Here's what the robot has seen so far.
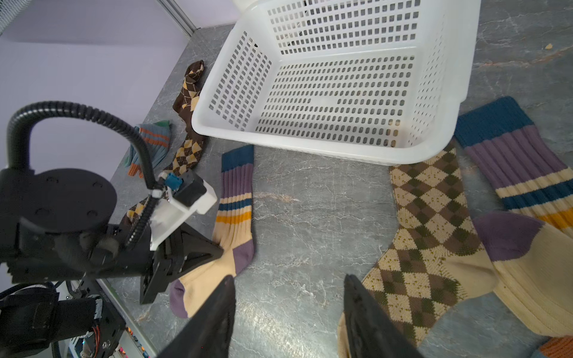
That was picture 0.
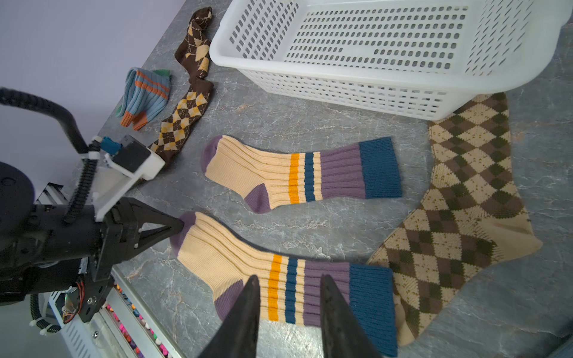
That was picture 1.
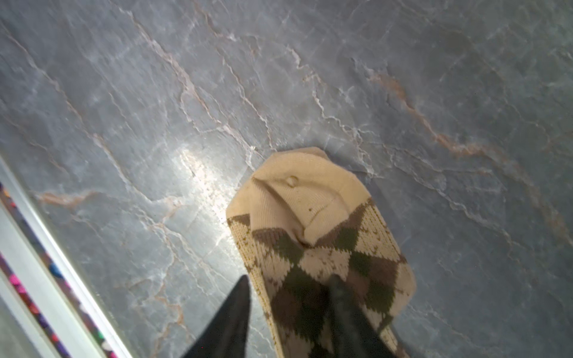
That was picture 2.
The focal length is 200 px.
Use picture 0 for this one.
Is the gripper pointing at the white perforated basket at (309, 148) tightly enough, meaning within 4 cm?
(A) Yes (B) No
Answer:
(A) Yes
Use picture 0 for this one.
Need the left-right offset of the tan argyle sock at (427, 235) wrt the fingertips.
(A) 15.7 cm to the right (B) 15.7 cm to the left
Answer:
(A) 15.7 cm to the right
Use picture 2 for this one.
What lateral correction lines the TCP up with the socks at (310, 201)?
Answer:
1.3 cm to the right
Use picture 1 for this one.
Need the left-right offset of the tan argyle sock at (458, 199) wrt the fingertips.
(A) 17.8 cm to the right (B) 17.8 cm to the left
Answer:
(A) 17.8 cm to the right
